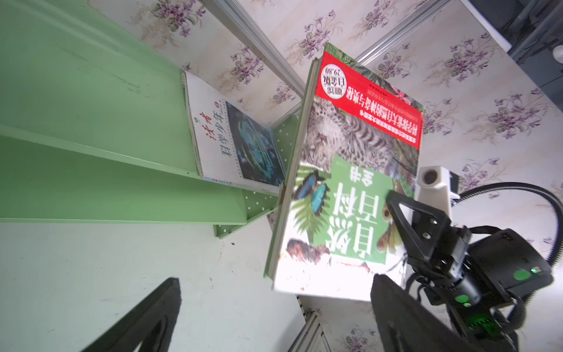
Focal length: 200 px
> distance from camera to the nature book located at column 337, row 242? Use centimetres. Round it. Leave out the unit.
23
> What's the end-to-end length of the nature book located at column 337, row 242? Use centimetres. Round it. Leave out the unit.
26
